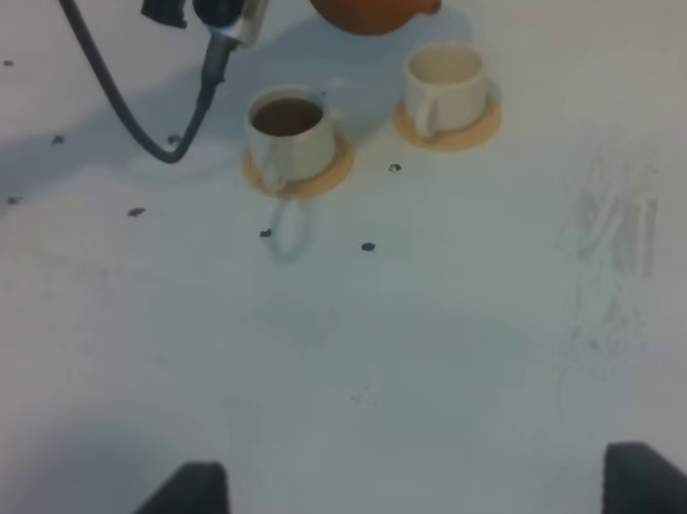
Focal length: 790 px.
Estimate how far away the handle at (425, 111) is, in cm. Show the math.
Actual size ~ 2.8 cm
Endpoints: (425, 95), (425, 137)
Size in the image = 137 - 95 = 42 px
Distance from the camera = focal length * actual size / size in the image = 790 * 2.8 / 42 = 52.7 cm
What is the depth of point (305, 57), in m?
0.626
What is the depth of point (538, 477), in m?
0.374
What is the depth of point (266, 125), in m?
0.513
